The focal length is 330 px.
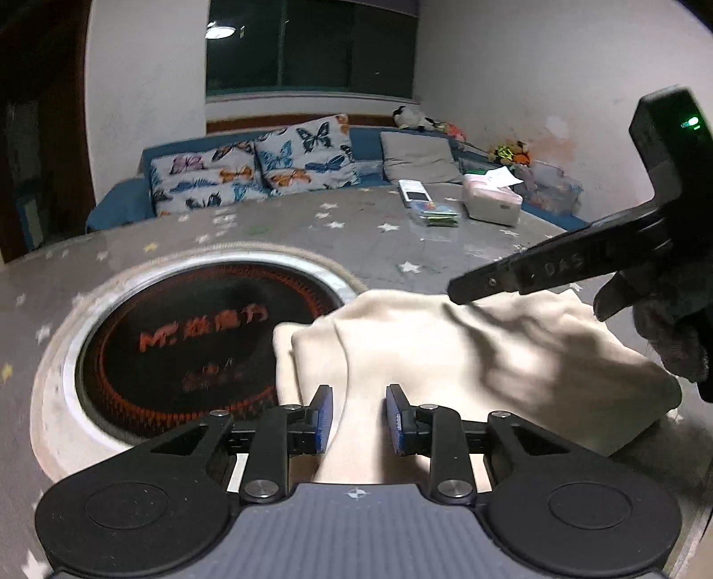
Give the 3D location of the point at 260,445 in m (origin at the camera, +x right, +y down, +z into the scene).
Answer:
(-0.025, 0.034, 0.077)

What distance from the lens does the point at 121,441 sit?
14.8 cm

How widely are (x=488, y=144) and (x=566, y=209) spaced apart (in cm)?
92.1

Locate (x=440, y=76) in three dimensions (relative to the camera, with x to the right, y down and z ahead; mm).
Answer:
(749, -2182, 2418)

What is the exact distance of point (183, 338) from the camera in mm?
232

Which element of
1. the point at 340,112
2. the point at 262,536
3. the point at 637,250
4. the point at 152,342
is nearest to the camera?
the point at 262,536

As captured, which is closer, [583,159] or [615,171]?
[615,171]

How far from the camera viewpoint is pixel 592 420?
0.510 feet

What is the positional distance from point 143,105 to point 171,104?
7.08 inches

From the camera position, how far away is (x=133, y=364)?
0.666 ft

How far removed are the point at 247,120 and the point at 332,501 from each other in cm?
235.2

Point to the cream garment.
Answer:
(468, 352)

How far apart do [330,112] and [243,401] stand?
2718 millimetres

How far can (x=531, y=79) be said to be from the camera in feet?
5.545

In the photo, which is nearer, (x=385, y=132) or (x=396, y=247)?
(x=396, y=247)

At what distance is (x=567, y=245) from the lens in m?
0.121

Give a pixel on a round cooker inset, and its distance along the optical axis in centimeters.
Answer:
(186,338), 23.2 centimeters

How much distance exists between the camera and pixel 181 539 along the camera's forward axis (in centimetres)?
4.1

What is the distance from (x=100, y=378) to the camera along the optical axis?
18.5cm
